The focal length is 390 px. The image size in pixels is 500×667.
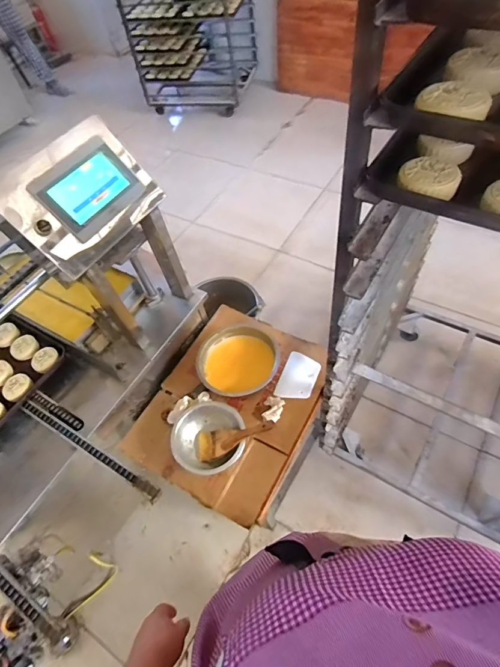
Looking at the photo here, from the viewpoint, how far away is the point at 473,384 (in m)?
1.619

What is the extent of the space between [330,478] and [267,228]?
68.78 inches

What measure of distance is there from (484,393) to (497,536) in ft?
1.934

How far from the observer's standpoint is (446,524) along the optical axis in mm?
1384

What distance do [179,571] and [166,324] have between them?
877 millimetres

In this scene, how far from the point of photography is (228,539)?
1.403 m

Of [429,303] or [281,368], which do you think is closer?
[281,368]

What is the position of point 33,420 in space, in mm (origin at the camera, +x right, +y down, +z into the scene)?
(-557, 225, 1001)

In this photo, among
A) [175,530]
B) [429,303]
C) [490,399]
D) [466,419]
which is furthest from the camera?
[429,303]

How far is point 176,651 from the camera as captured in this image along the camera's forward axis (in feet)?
1.786

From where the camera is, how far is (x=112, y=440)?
112.8 centimetres

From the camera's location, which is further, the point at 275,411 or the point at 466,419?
the point at 275,411

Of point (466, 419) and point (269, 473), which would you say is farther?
point (269, 473)

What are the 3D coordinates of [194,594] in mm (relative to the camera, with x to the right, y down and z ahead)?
(-192, 901, 1344)

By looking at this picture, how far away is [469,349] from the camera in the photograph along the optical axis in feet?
5.399

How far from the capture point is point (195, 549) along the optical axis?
1385 mm

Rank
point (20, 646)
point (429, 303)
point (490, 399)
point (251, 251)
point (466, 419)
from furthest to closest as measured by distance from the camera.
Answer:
1. point (251, 251)
2. point (429, 303)
3. point (490, 399)
4. point (20, 646)
5. point (466, 419)

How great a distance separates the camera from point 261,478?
101.6 cm

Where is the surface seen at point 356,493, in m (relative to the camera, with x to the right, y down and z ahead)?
(0.391, 0.587, 1.427)

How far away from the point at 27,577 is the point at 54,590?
0.486m

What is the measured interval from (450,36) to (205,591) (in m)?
1.558

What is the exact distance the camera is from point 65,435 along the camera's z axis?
3.087 feet

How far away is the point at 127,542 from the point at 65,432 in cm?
68.2
